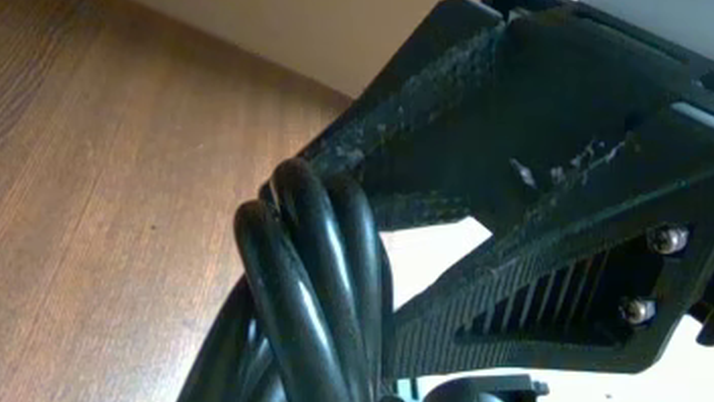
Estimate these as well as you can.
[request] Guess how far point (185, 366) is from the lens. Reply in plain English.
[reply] Depth: 48.9 cm.
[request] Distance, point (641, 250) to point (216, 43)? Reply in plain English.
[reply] It comes to 73.2 cm.
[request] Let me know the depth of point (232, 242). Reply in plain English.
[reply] Its depth is about 59.6 cm.
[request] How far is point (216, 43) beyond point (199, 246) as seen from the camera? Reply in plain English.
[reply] Around 22.9 cm, I think.
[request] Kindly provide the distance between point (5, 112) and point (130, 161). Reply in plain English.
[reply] That's roughly 11.1 cm.
